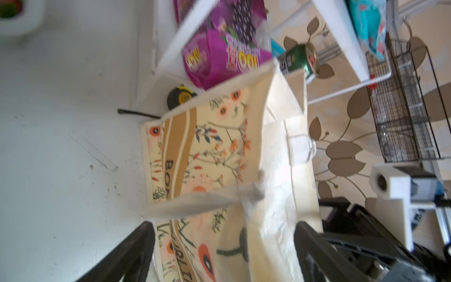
Operator: How far is the green can laterally from where the fingertips are? (in centimeters)
Robot: Right by 13.1 cm
Operator: Give the along-axis distance from the fingertip plane to the green can. (in centimeters)
Robot: 23.6 cm
